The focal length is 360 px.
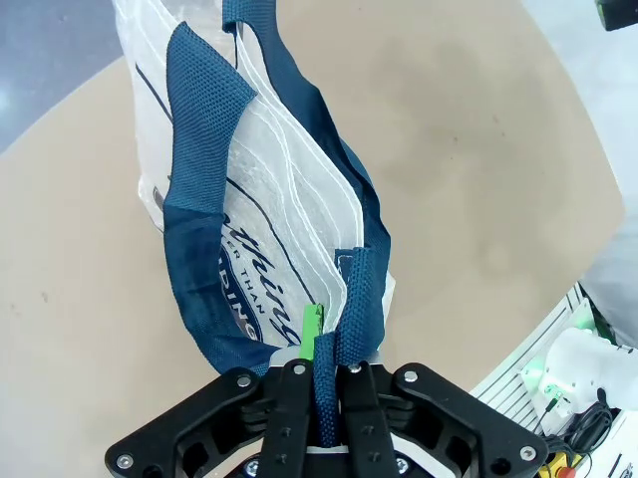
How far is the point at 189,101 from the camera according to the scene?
0.107m

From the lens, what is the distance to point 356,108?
394 mm

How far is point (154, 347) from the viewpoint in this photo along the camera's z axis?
357 mm

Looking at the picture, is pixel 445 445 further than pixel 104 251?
No

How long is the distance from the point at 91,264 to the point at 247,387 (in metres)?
0.335

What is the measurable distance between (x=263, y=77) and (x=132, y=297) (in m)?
0.327

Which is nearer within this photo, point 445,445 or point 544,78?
point 445,445

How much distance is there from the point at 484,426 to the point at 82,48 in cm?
166.8

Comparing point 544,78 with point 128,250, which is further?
point 544,78

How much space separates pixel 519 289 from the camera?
43.8cm

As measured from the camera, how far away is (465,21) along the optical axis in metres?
0.421

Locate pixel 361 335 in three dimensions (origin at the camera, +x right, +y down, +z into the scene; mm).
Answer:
(14, 31, 118)

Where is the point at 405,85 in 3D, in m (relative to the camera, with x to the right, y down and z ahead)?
(0.105, -0.194, 0.404)

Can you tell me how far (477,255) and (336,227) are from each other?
0.355m

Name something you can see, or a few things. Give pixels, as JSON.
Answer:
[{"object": "bag", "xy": [270, 220]}]

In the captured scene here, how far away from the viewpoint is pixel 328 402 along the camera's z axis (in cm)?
10.2

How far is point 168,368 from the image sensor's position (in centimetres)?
36.0

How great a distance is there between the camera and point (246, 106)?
10.9 centimetres
